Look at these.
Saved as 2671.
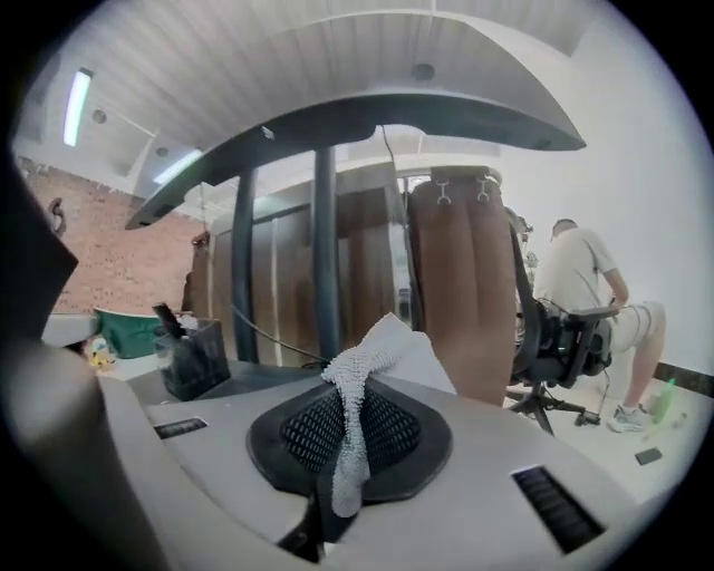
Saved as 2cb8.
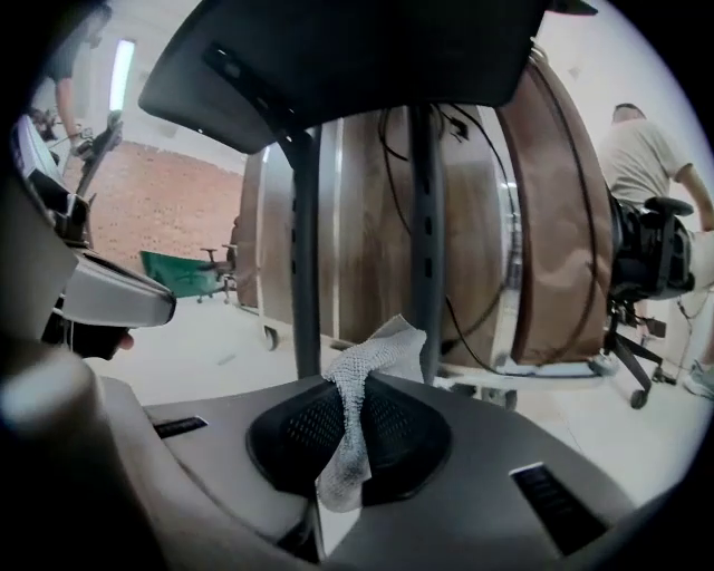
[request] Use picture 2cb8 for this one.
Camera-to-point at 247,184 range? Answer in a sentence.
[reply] The point at 247,184 appears at a camera distance of 28.6 inches.
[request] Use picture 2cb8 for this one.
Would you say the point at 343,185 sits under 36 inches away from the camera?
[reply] Yep
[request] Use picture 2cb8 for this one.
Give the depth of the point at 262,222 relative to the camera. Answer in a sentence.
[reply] Relative to the camera, the point at 262,222 sits at a depth of 23.0 inches.
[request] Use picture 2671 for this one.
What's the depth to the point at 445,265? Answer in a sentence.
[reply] The camera sees the point at 445,265 at a depth of 15.2 inches.
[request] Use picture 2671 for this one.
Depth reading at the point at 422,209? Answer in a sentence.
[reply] The estimated depth of the point at 422,209 from the camera is 15.6 inches.
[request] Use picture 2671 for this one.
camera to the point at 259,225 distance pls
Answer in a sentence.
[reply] Measured from the camera, the point at 259,225 is 20.1 inches away.
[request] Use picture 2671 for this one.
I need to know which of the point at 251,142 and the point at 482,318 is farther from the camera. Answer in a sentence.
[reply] Between the point at 251,142 and the point at 482,318, the greater distance from the camera belongs to the point at 482,318.
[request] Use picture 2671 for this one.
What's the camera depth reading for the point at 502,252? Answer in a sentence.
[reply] The point at 502,252 lies at roughly 13.7 inches from the camera.
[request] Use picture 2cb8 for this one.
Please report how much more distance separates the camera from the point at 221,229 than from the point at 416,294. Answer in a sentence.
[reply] Depth-wise, the point at 221,229 exceeds the point at 416,294 by 115.2 inches.
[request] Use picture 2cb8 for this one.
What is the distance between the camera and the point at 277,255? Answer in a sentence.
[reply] From where the picture was taken, the point at 277,255 is about 21.5 inches away.
